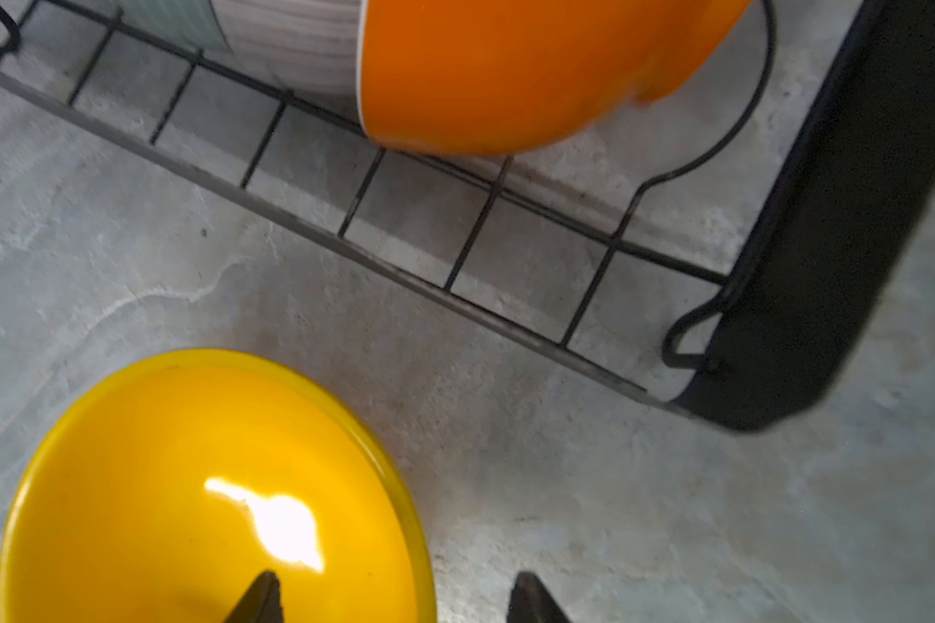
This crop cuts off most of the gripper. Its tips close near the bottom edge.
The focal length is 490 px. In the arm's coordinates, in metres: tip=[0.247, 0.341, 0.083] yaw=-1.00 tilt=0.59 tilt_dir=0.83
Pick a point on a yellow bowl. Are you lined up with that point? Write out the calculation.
Yellow bowl: pixel (206, 474)
Where the gripper would land: (420, 559)
Offset right in the picture ≈ -0.068 m
Offset up in the picture ≈ 0.012 m
Picture right, in the arm's axes = (cos(yaw), sin(yaw)) = (cos(-1.00), sin(-1.00)) = (0.540, -0.841)
Picture up, in the arm's axes = (-sin(yaw), cos(yaw)) = (0.841, 0.540)
Move = offset right * picture right + offset up * picture up = -0.068 * (0.540, -0.841) + 0.012 * (0.841, 0.540) = (-0.027, 0.064) m
Target = tip + move = (0.247, 0.341) + (-0.027, 0.064) = (0.220, 0.405) m
Length of the move = sqrt((-0.027)^2 + 0.064^2) = 0.069 m
Lined up (within 0.02 m)? 0.069 >= 0.02, so no
